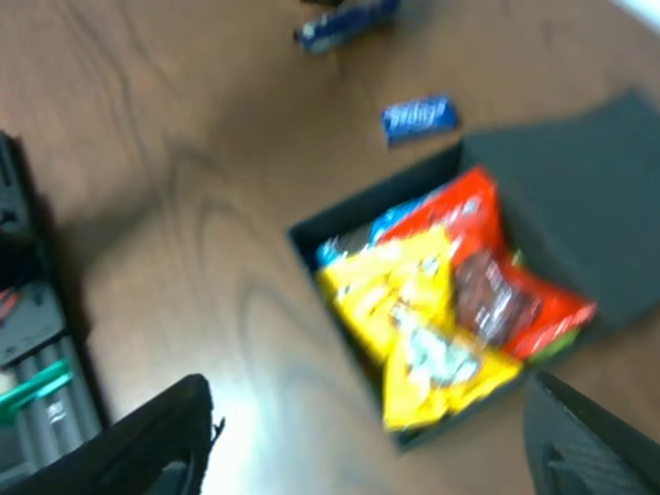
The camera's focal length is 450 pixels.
does the gripper's pointing line pass within 3 centimetres of the blue Cadbury Dairy Milk bar @ x=418, y=117
(A) Yes (B) No
Answer:
(B) No
what's the forward distance to the blue Cadbury Dairy Milk bar @ x=418, y=117 from the fingertips along the tool axis
(A) 42.4 centimetres (B) 16.7 centimetres (C) 26.6 centimetres (D) 10.5 centimetres
Answer:
(A) 42.4 centimetres
